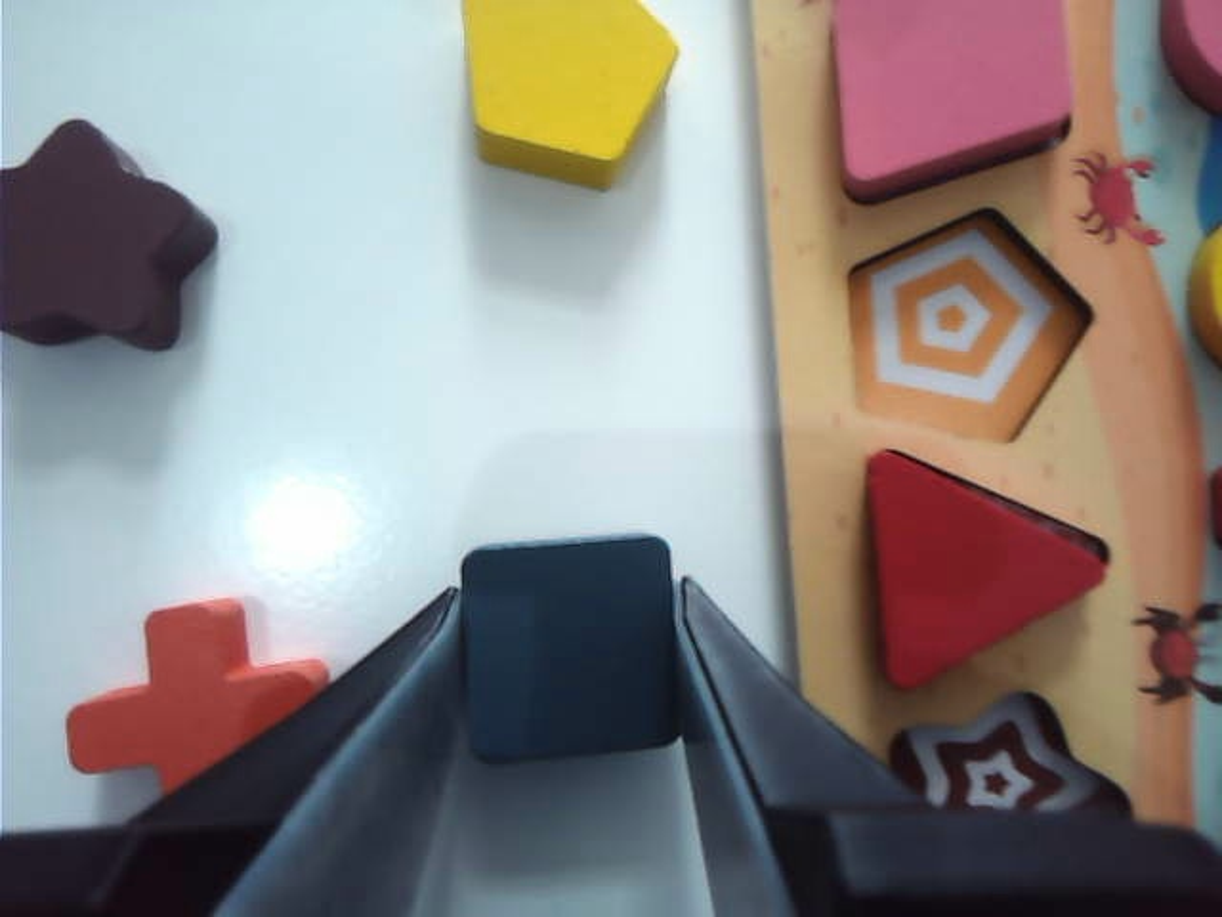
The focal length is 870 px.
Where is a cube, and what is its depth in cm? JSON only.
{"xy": [571, 642], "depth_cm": 11.7}
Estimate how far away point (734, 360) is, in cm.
15.4
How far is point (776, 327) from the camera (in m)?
0.150
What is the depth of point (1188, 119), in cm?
13.6
